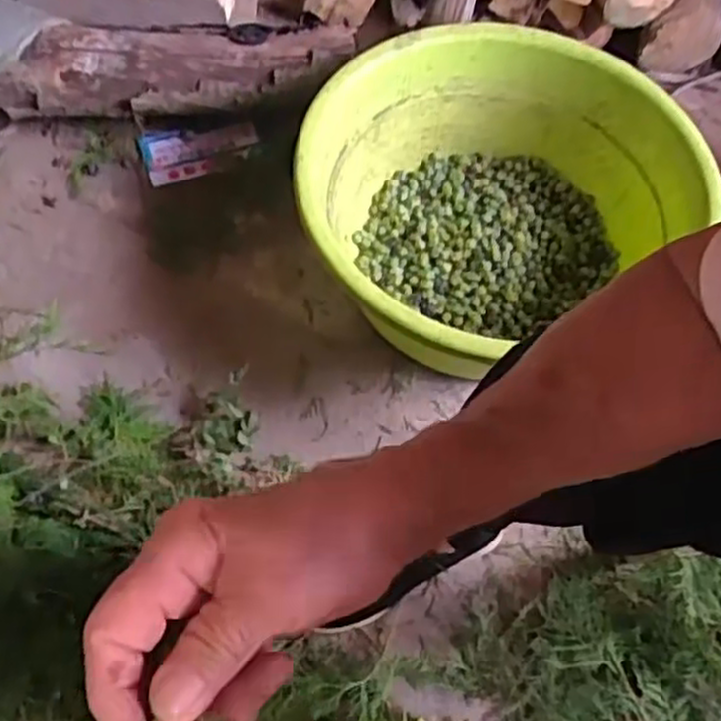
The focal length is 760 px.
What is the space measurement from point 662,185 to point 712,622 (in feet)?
1.55

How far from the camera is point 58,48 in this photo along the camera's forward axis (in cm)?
94.9

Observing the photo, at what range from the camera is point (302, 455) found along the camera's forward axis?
850mm

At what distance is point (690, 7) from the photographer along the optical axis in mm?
1021

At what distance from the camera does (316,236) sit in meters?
0.79

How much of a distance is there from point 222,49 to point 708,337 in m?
0.79

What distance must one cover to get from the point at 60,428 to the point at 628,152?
0.72 meters

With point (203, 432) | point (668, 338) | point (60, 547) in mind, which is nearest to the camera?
point (668, 338)

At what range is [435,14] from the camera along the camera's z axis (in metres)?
0.99

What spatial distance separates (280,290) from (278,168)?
0.680ft

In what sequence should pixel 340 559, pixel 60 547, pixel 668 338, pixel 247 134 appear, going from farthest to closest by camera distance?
pixel 247 134, pixel 60 547, pixel 668 338, pixel 340 559

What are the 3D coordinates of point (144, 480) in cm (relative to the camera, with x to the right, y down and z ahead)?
(-23.5, 13.0, 82.8)

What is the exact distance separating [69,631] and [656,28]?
1030mm

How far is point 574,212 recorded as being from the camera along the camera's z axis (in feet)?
3.15

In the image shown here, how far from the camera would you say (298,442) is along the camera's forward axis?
33.71 inches

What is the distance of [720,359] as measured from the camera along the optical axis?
1.085 feet

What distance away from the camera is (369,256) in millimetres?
959

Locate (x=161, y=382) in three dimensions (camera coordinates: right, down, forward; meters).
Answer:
(-0.234, 0.026, 0.896)

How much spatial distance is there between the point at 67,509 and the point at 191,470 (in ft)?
0.42

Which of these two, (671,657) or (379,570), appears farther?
(671,657)

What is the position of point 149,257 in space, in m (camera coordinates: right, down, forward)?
(-0.264, -0.129, 0.955)

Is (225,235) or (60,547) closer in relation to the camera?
(60,547)

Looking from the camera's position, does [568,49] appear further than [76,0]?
No
